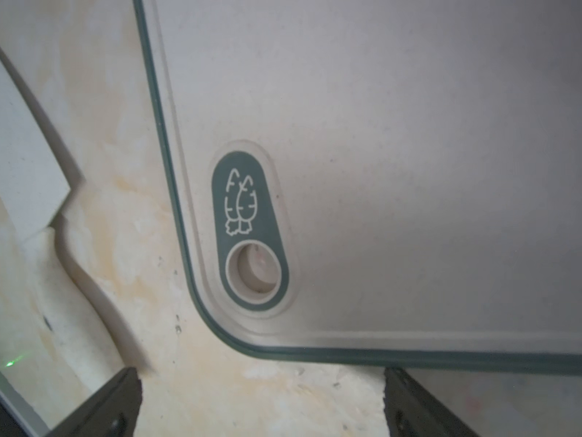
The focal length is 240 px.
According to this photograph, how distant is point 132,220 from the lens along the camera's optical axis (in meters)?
0.130

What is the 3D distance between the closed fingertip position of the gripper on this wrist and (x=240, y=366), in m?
0.040

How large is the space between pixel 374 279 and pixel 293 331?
42 millimetres

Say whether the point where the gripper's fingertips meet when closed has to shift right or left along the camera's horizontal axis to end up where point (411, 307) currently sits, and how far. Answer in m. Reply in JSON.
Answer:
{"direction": "right", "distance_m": 0.054}

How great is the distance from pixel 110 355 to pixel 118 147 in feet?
0.394

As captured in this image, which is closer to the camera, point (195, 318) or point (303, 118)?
point (303, 118)

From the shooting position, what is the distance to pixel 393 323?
0.323 ft

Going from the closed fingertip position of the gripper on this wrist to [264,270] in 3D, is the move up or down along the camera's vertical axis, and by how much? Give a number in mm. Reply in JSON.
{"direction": "up", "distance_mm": 30}

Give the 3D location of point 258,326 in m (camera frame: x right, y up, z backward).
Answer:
(-0.016, -0.048, -0.114)

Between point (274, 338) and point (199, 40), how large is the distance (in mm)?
127

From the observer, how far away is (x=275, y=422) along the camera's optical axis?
122mm

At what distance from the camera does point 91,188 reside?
13.6 centimetres

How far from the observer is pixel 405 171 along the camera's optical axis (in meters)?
0.090

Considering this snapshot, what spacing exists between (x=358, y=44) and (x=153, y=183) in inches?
4.29

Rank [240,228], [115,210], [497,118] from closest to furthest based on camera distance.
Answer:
[497,118] < [240,228] < [115,210]

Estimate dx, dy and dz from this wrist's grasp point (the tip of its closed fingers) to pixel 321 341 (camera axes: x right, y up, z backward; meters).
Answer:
(0.022, 0.003, -0.013)

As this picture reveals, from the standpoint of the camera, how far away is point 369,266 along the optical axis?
0.098 metres

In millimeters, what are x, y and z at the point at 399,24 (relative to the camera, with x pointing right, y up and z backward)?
(34, 59, -85)

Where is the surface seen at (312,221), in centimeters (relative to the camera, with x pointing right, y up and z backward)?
(0.8, -0.1, -10.1)

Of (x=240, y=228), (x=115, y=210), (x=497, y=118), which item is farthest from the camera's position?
(x=115, y=210)

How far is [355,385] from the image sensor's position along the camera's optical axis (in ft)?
0.356

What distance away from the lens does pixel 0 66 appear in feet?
0.458

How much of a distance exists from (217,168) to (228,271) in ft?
0.146

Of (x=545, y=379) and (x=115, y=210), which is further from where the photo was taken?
(x=115, y=210)

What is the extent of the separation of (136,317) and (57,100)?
0.433ft

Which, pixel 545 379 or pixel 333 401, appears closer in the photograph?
pixel 545 379

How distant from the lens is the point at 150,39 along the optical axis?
4.30 inches
